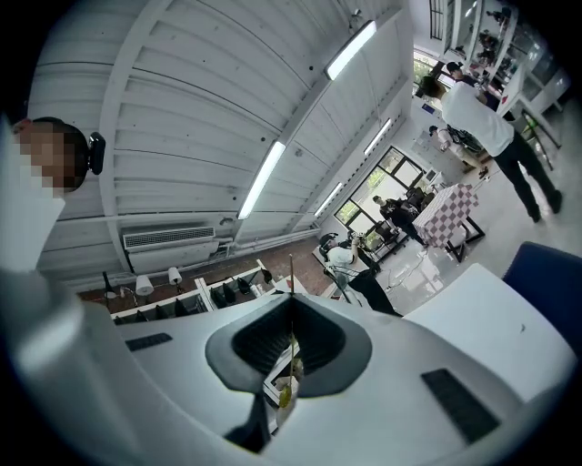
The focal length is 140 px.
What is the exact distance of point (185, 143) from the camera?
1.152 m

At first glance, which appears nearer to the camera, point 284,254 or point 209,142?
point 209,142

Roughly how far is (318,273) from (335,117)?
14.094ft

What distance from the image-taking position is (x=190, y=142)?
3.899 feet

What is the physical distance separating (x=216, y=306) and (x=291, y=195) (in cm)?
283.9

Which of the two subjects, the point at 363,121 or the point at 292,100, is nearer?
the point at 292,100

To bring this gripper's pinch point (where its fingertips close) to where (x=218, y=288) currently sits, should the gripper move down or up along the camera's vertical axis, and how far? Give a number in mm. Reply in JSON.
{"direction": "down", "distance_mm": 765}

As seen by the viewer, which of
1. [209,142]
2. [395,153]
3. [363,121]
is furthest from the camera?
[395,153]

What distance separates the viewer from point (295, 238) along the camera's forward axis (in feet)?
15.750

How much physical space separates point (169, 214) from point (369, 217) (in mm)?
5851

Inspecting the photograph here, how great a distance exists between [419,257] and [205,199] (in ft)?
15.546

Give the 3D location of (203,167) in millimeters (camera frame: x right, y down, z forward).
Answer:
(-1180, -786, 1517)

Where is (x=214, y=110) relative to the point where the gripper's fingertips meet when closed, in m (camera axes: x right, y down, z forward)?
(-0.860, -1.323, 0.991)

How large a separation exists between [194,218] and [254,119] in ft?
5.811

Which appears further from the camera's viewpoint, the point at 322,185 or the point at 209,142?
the point at 322,185

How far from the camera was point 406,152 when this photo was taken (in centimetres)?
361.0

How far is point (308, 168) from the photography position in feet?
9.942

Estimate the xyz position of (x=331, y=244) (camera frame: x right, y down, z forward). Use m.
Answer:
(0.523, 0.236, 1.869)

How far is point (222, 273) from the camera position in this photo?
253.8cm

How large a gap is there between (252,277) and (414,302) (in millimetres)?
3228

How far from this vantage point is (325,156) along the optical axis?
3.021 meters

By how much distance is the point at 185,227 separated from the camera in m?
1.962

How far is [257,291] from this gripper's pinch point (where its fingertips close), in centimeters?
212.5

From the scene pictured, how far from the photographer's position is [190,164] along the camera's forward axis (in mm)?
1369

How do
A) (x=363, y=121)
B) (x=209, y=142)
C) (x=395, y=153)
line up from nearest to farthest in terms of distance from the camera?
(x=209, y=142) → (x=363, y=121) → (x=395, y=153)

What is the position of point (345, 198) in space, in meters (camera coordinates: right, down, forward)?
(2.057, -1.148, 5.284)

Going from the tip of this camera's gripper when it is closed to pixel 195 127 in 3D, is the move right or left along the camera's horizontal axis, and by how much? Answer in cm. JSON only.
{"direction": "left", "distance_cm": 106.1}
